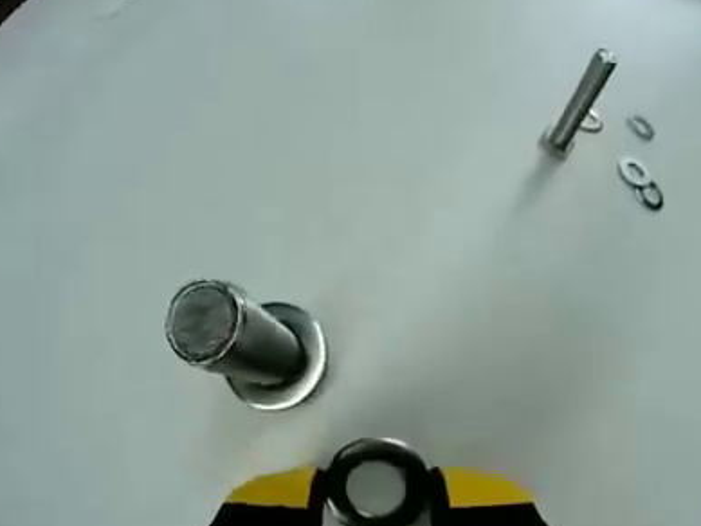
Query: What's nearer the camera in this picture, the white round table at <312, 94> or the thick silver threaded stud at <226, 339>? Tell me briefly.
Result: Going with the thick silver threaded stud.
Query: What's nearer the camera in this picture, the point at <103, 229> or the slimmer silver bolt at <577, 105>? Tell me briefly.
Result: Going with the slimmer silver bolt at <577, 105>.
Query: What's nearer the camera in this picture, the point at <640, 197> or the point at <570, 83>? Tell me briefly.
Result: Going with the point at <640, 197>.
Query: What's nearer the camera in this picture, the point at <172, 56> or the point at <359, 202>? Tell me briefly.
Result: Going with the point at <359, 202>.
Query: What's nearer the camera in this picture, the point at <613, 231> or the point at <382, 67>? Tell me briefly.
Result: Going with the point at <613, 231>.
